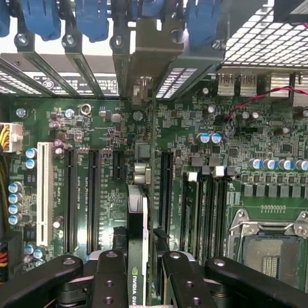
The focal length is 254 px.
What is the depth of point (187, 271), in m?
0.091
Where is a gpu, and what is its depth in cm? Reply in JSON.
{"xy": [137, 244], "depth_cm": 13.5}
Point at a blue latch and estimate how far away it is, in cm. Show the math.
Position in the image: (45, 16)
Edges: (24, 20), (60, 20)
Apparent size = 60 - 24 = 36 px
Physical size ~ 1.3 cm
Depth = focal length * physical size / apparent size = 254 * 1.3 / 36 = 9.2 cm
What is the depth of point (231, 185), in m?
0.219
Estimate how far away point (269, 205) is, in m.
0.219
